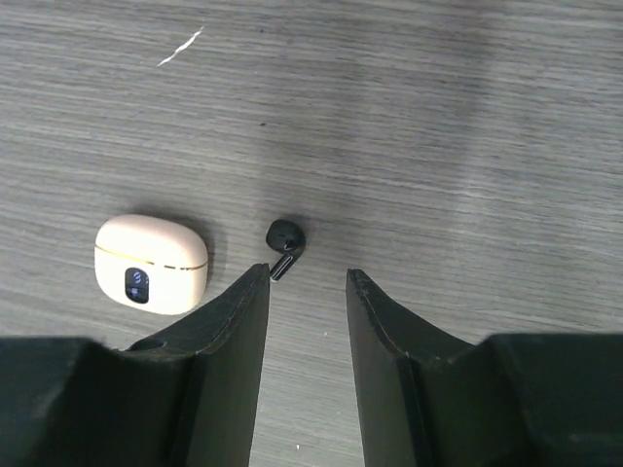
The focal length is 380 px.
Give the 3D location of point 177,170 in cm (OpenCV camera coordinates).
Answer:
(-6.3, -2.9, 17.7)

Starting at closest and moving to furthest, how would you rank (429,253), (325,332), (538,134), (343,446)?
(538,134) < (429,253) < (325,332) < (343,446)

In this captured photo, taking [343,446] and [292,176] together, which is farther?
[343,446]

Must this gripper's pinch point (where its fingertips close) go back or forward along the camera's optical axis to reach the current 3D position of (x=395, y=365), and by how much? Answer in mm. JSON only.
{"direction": "back", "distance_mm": 88}

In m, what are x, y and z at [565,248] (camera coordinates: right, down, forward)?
(0.106, 0.007, 0.159)

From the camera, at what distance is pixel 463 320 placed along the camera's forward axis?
0.579ft

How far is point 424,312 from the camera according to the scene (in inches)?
7.03

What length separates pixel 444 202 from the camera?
0.16m

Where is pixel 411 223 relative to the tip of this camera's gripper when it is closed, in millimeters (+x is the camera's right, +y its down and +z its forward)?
(46, -22, 18)

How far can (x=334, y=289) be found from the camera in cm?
18.2

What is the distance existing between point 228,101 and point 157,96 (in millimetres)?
33

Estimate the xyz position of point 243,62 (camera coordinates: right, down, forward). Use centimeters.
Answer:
(-2.9, -7.1, 15.8)

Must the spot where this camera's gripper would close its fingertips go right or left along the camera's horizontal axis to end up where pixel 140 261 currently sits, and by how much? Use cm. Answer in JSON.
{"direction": "left", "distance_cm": 7.3}

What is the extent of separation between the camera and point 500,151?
15.2cm

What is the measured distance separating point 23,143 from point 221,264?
114mm

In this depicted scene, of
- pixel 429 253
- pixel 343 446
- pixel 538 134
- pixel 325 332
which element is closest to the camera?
pixel 538 134

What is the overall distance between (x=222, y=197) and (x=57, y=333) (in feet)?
0.45

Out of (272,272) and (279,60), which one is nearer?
(279,60)

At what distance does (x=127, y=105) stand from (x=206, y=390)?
0.499 feet

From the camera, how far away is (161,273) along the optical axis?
6.62 inches

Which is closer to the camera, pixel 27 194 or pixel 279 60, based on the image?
pixel 279 60

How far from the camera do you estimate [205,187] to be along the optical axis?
17.7 cm

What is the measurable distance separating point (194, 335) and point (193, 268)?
0.09m

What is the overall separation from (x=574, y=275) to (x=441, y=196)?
67mm

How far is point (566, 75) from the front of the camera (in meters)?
0.14

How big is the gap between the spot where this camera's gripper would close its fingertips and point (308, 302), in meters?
0.04

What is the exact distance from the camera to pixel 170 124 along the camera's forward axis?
171 millimetres
